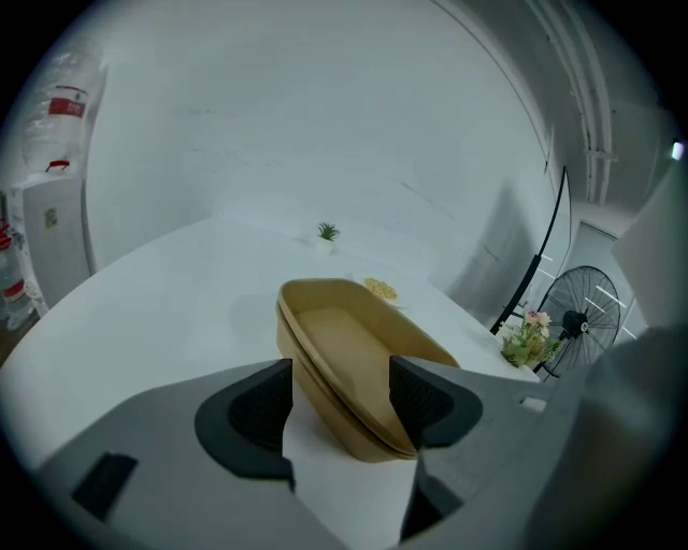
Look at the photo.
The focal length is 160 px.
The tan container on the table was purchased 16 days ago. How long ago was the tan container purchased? 16 days ago
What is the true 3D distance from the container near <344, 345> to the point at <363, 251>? approximately 0.491m
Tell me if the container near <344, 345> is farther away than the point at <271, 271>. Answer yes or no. no
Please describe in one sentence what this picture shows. A gripper with dark fingers is positioned before a tan, tray-like container on a white table, with a small potted plant, a plate, flowers and a black fan further back.
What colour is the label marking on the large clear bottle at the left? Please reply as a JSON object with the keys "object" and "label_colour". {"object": "large clear bottle", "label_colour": "red"}
